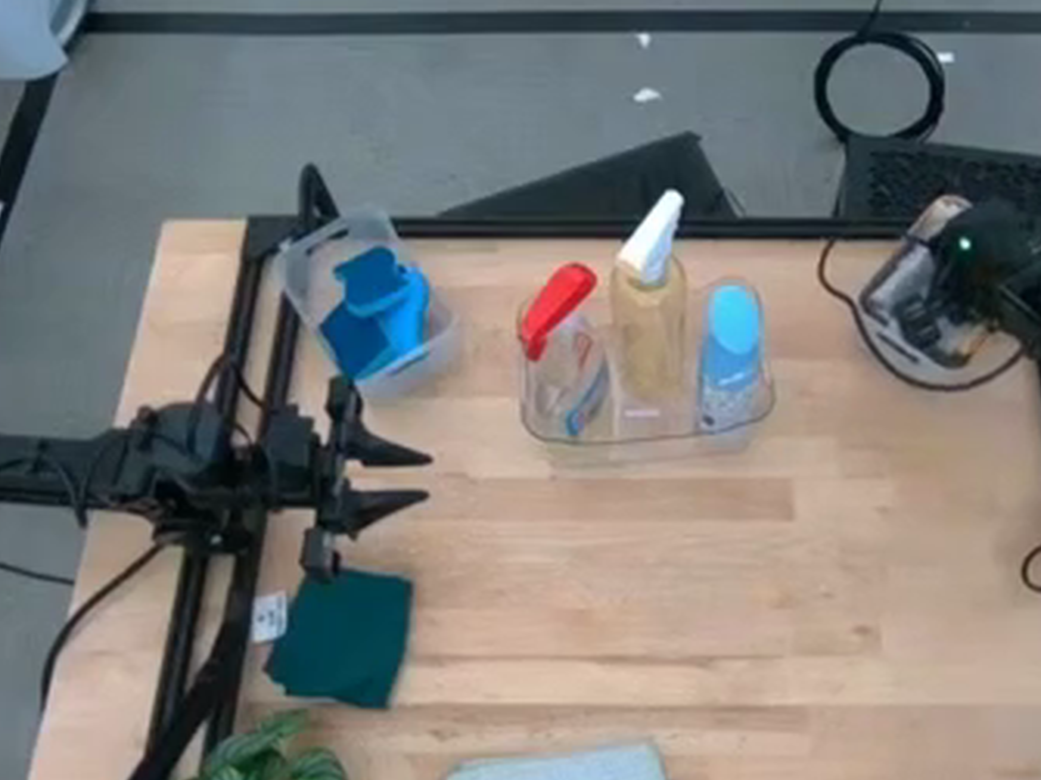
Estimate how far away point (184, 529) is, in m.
0.908
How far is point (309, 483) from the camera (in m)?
0.847
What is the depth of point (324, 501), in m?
0.848
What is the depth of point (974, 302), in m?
0.998
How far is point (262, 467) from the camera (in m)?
0.853
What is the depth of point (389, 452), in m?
0.880
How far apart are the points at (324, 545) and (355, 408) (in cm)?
16.0
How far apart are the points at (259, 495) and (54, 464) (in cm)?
18.6
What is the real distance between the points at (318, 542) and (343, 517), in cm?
2.9
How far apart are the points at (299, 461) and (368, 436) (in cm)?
8.5
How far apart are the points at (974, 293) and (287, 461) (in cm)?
66.8
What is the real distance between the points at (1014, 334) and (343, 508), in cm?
63.8
